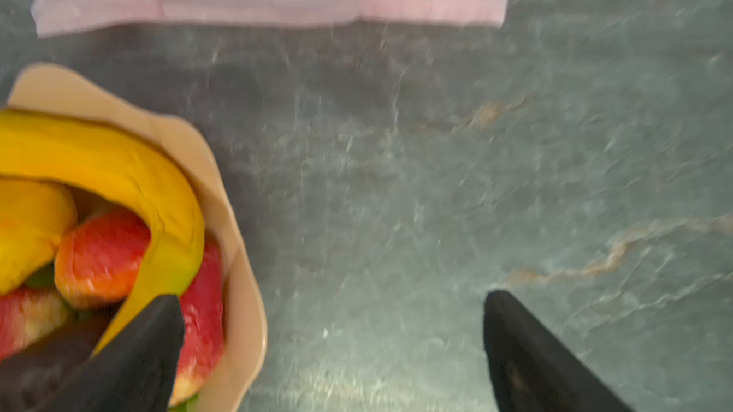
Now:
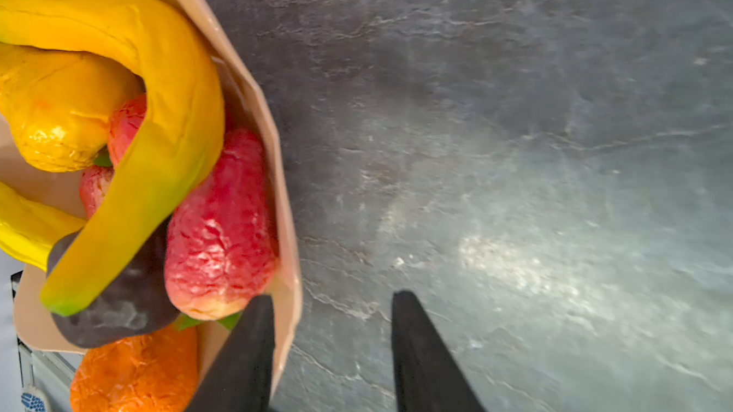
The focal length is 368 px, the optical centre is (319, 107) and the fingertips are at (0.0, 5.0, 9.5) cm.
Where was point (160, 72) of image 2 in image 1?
[165, 197]
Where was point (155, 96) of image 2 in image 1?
[165, 215]
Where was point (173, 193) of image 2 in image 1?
[185, 278]
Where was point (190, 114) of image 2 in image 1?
[195, 226]
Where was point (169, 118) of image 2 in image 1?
[181, 229]
